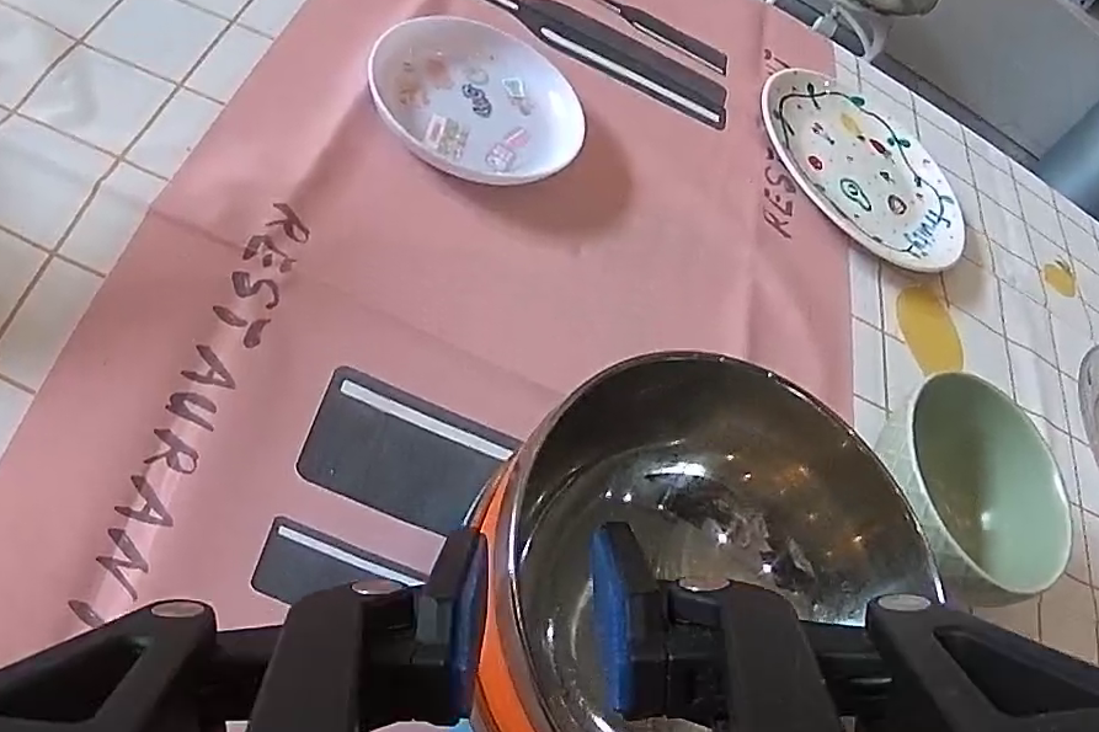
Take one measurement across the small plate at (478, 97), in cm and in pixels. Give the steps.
True size ~ 9.6 cm
Edges: (367, 63), (585, 142)
Apparent size = sqrt((585 - 367)**2 + (142 - 63)**2) = 232 px
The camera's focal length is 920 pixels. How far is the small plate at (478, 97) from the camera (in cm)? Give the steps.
Depth = focal length * true size / apparent size = 920 * 9.6 / 232 = 38.1 cm
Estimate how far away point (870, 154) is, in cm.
49.7
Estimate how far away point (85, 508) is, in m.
0.227
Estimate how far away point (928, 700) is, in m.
0.075
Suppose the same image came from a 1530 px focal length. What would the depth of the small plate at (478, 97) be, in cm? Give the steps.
Depth = focal length * true size / apparent size = 1530 * 9.6 / 232 = 63.3 cm
